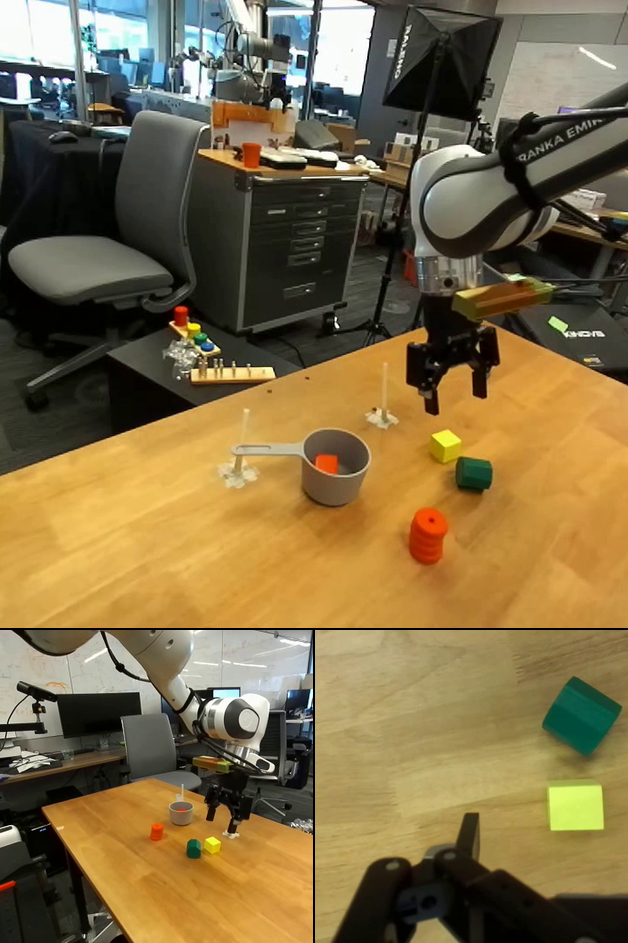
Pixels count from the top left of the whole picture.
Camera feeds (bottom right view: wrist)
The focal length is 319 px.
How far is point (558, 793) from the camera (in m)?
0.21
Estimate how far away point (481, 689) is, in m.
0.24
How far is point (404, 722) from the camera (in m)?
0.24
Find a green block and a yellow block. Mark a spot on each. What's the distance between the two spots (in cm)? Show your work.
Green block: at (582, 717), depth: about 19.7 cm
Yellow block: at (576, 807), depth: about 20.5 cm
Offset across the image: about 5.6 cm
Depth offset = 20.5 - 19.7 = 0.8 cm
Straight-line distance = sqrt(offset across the image^2 + depth offset^2) = sqrt(5.6^2 + 0.8^2) = 5.7 cm
